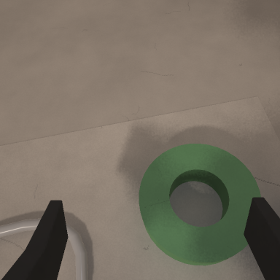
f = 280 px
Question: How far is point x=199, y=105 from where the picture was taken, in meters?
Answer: 0.203 metres

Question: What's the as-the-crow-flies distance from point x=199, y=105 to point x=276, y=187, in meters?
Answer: 0.075 metres

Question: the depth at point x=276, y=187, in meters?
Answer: 0.168 metres

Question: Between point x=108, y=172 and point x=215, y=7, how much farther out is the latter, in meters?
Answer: 0.072 metres

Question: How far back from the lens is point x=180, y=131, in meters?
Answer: 0.192 metres

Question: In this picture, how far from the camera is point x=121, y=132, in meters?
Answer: 0.195 metres

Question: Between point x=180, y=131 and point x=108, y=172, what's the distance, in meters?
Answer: 0.057 metres

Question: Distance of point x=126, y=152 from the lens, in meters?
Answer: 0.188 metres

